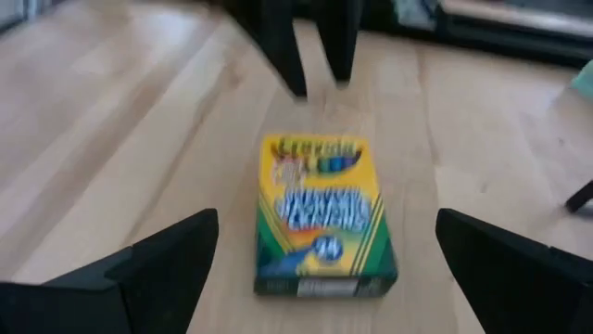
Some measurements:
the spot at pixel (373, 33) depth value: 37 cm.
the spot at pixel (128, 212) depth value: 18 cm.
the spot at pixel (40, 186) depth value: 19 cm.
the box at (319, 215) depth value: 16 cm.
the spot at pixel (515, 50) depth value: 35 cm.
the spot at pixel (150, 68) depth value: 28 cm.
